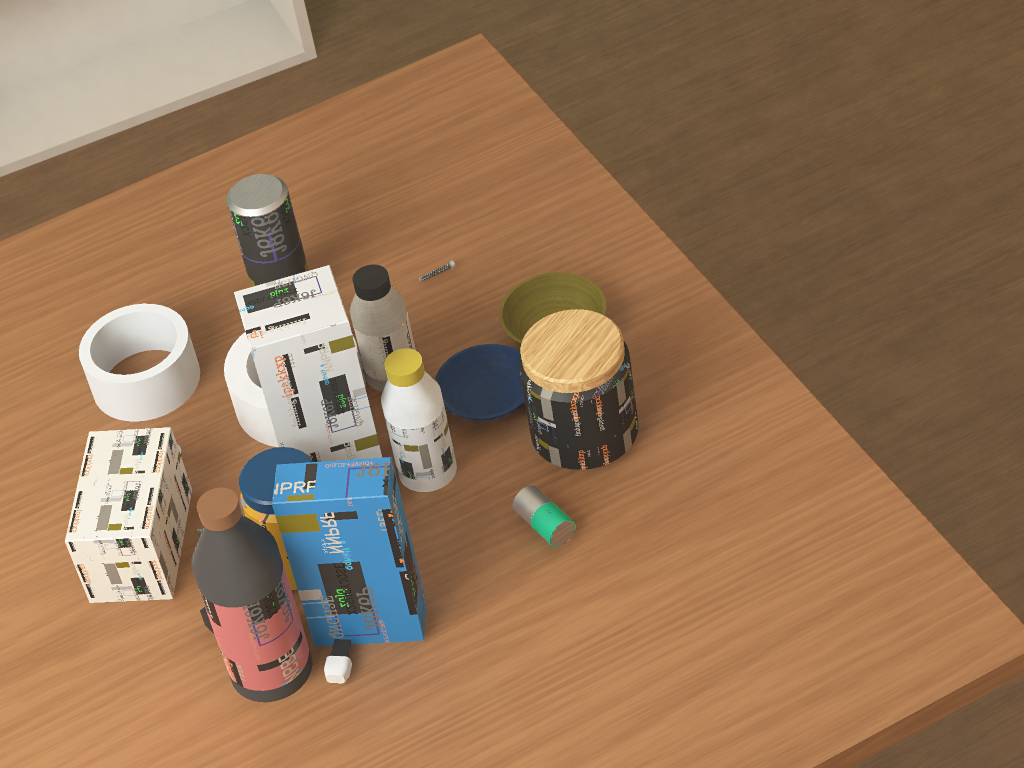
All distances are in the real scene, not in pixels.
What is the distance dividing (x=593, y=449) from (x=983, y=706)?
0.99 m

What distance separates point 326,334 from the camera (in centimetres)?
180.7

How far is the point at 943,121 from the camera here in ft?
11.22

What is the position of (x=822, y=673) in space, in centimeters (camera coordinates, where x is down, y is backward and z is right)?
(21.6, -176.9, 23.1)

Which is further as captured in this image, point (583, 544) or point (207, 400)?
point (207, 400)

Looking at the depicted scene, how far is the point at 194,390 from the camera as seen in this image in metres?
2.06

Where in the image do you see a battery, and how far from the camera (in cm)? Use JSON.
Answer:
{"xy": [544, 516], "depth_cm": 187.5}

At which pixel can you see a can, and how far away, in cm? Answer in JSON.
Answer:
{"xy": [266, 229], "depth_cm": 201.9}

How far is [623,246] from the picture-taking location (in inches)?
83.25

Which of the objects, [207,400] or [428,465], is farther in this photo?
[207,400]

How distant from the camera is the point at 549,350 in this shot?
1886 mm

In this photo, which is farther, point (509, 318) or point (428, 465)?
point (509, 318)

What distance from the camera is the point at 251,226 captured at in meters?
2.02

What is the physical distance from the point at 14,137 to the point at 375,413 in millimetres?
1793

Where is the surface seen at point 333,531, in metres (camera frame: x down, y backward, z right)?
(0.108, -1.743, -0.131)

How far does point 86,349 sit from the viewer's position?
203.9 cm

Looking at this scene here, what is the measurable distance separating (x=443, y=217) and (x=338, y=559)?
49.8 centimetres

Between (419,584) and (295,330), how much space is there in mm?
218

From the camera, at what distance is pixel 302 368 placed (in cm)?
182.5
